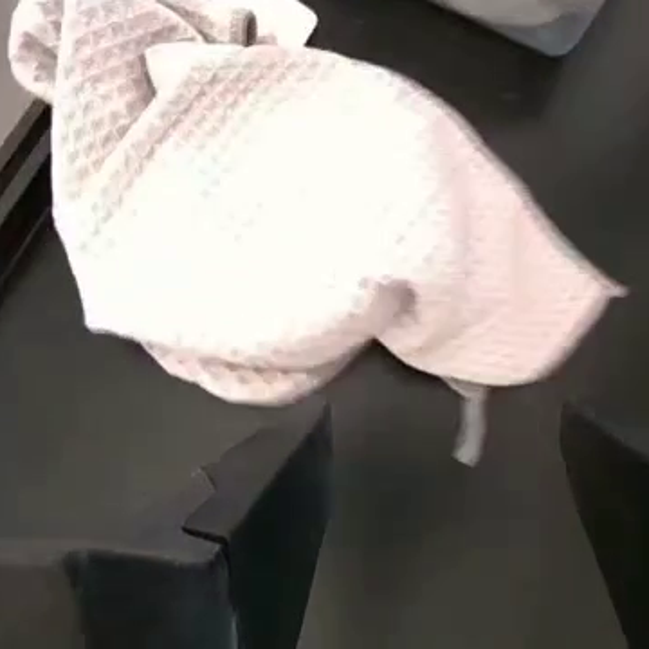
How much left-right adjustment before the fingers are lined up with the white towel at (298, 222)? -> Left 4.9 centimeters.
Am I supposed to move up or down in my camera frame to point at the white towel? -> Up.
if the hand moves 30 centimeters straight ahead, does it still fall short of the white towel -> No.
